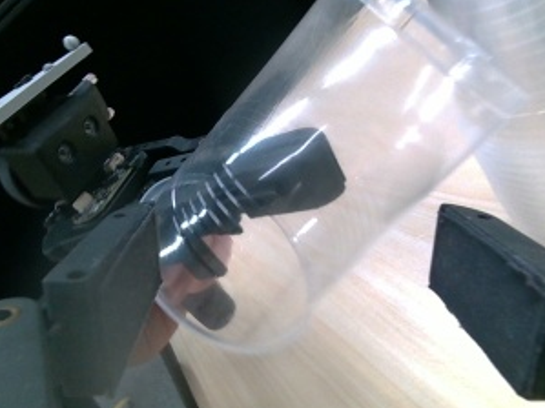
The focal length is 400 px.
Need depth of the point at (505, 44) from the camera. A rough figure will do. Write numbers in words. five inches
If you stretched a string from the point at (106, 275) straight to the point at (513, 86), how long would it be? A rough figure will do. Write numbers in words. five inches
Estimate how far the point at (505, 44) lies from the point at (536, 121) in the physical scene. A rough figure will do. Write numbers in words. one inch
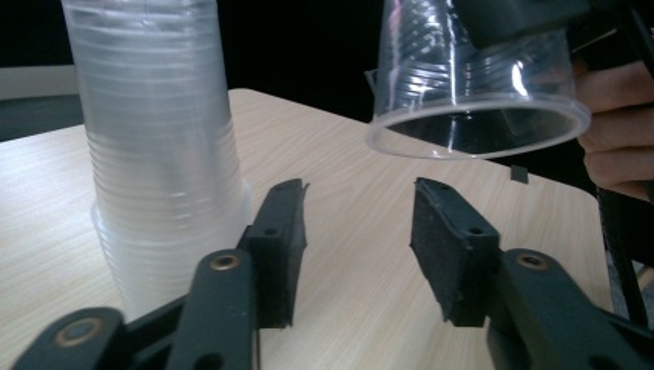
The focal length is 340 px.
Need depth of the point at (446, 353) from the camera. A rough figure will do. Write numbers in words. eight inches
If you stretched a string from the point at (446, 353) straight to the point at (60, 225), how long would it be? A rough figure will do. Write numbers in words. twelve inches
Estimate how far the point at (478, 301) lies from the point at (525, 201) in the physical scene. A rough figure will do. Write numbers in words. fourteen inches
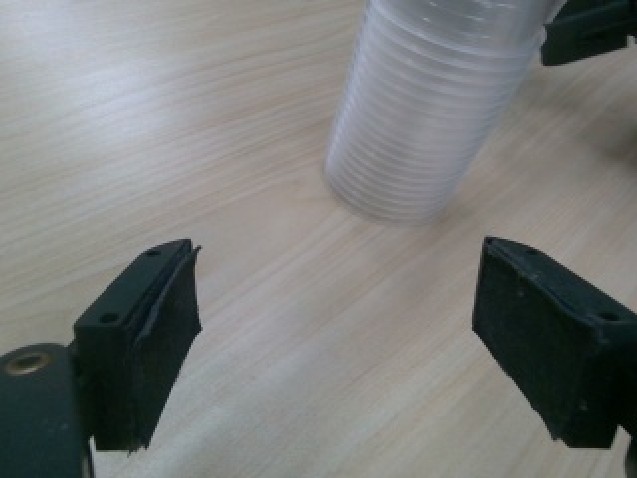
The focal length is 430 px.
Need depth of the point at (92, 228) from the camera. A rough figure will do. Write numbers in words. seven inches
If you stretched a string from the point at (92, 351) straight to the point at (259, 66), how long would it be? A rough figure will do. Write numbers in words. ten inches
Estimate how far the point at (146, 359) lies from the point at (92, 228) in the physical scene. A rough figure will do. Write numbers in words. five inches
